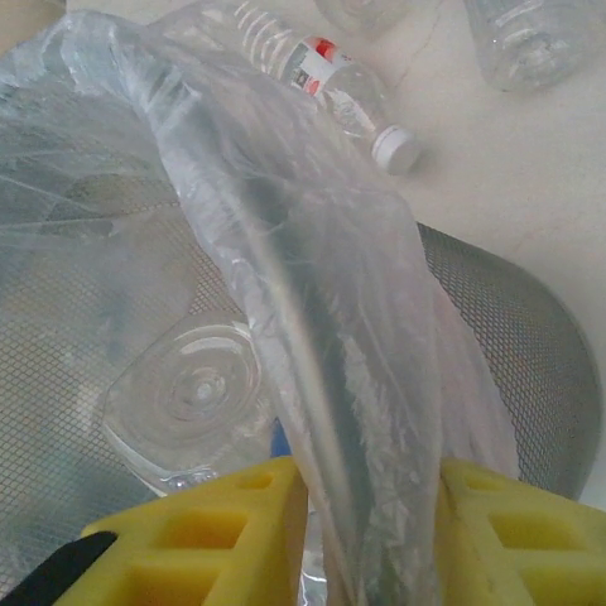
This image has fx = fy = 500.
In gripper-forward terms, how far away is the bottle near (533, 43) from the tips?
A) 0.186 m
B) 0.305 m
B
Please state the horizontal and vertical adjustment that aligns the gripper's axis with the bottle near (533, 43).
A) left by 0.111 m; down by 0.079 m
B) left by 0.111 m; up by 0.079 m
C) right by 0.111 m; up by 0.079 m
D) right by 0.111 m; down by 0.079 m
C
